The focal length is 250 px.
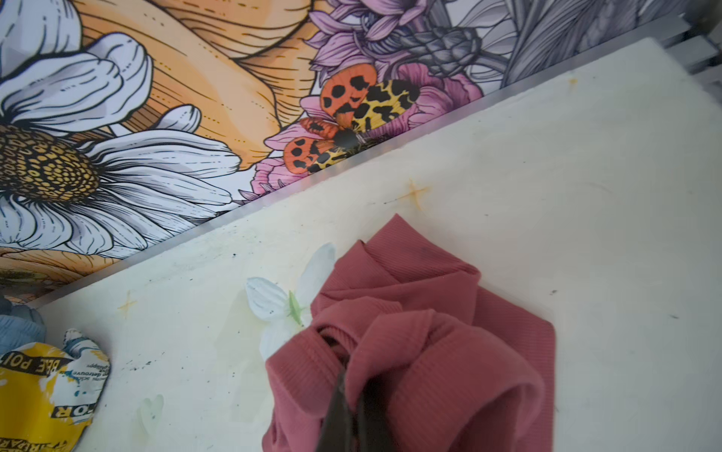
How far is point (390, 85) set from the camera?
22.2cm

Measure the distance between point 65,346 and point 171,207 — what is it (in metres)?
0.21

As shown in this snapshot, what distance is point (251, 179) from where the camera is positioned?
292 mm

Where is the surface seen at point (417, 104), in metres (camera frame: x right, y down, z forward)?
(0.063, -0.123, 0.247)

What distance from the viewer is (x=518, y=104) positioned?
0.21m

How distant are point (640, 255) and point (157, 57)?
0.34 metres

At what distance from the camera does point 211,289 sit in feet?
0.92

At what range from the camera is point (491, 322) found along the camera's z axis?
0.542 ft

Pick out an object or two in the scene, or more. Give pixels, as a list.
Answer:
- small dusty-rose cloth (449, 352)

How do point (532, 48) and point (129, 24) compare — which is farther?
point (532, 48)

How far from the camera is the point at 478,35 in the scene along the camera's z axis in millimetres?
199

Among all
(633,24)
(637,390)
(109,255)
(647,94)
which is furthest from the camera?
(109,255)

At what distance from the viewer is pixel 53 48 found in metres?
0.15

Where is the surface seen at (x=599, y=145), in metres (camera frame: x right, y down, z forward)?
(0.179, -0.064, 0.184)

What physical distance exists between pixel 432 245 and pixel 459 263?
0.84 inches

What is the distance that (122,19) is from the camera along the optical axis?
150 mm

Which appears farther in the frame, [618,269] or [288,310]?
[288,310]

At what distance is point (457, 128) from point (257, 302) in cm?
24.5
